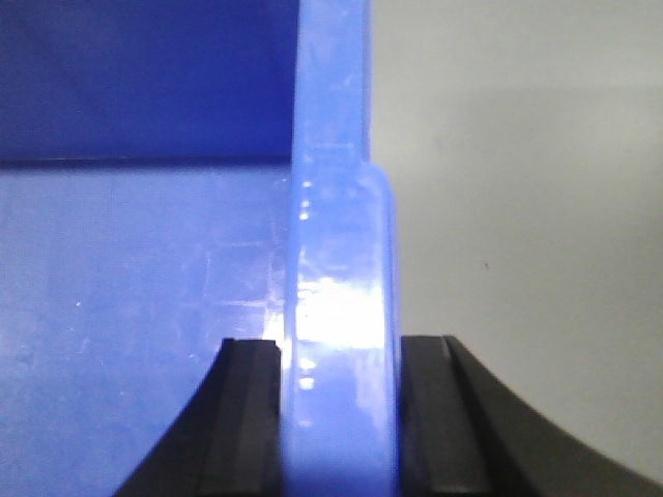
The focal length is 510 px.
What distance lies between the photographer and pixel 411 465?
0.270 feet

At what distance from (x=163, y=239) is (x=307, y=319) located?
8.27 inches

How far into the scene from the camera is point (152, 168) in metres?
0.28

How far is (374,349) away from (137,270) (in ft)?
0.74

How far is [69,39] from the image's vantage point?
0.20 meters

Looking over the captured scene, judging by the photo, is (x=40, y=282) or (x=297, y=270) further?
(x=40, y=282)

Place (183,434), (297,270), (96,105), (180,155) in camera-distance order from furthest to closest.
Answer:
(180,155) > (96,105) > (297,270) > (183,434)

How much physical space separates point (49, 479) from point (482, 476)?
0.26 meters

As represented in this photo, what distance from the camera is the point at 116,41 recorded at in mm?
197

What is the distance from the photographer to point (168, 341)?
0.28 m

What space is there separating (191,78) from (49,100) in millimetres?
75

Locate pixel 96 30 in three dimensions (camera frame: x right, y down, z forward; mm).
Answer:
(-93, -80, 205)

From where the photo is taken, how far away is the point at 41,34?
0.706ft

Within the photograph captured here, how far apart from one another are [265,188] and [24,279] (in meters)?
0.15

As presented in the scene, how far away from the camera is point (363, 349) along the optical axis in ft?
0.31

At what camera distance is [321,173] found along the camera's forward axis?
11.3 centimetres

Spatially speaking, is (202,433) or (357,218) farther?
(357,218)

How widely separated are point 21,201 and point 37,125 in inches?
2.99

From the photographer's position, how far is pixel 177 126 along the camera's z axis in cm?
24.7

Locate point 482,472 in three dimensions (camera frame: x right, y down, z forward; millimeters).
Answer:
(22, 35, 76)

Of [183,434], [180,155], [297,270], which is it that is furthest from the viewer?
[180,155]

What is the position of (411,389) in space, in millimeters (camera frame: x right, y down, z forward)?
(15, 28, 93)

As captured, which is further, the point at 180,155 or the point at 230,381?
the point at 180,155
